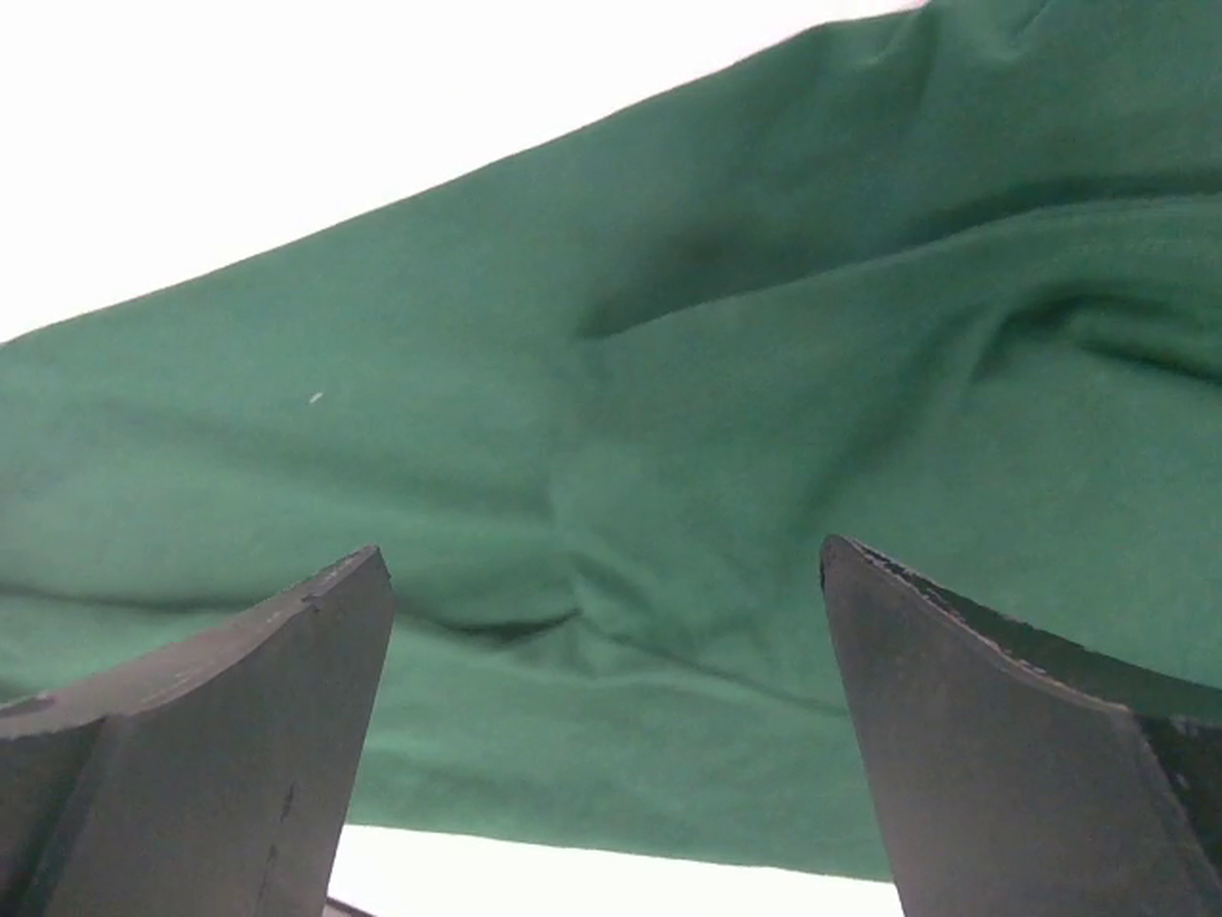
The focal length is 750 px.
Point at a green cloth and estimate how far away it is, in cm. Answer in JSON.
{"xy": [881, 285], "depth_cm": 19.0}
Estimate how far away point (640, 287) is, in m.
0.212
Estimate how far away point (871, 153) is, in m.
0.183
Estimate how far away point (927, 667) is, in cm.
10.1
